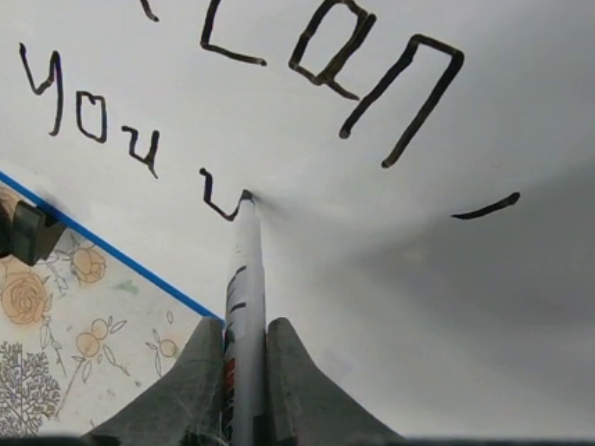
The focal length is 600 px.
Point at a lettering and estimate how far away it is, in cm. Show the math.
Location: (364, 18)
Opposite edges: (321, 83), (354, 2)
Size in the image = √((354 - 321)² + (83 - 2)²) = 87 px
Real size ≈ 2.1 cm
Depth = focal length · real size / size in the image = 600 · 2.1 / 87 = 14.5 cm
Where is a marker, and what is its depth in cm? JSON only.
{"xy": [246, 274], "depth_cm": 15.3}
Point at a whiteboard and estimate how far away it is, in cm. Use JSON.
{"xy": [544, 78], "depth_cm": 12.1}
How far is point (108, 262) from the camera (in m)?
0.293
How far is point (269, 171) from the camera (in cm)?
18.0
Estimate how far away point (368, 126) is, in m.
0.151
